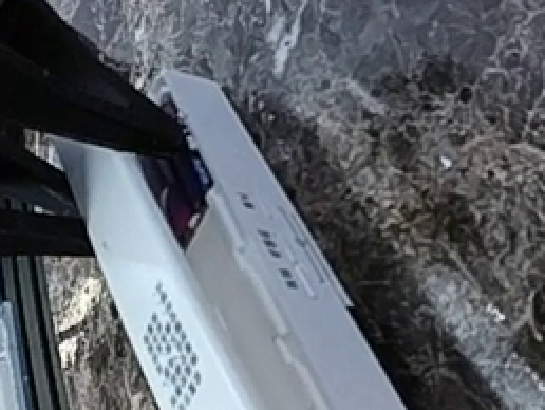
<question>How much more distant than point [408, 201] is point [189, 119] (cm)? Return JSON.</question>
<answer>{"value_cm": 4}</answer>
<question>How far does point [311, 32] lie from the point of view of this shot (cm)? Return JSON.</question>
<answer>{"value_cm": 19}</answer>
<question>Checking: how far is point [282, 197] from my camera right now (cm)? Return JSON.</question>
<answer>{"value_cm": 18}</answer>
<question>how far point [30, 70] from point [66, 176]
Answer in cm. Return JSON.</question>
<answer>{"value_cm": 5}</answer>
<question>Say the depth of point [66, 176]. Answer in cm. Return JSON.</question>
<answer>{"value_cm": 21}</answer>
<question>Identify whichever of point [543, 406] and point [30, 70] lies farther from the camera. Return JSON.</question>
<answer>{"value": "point [30, 70]"}</answer>
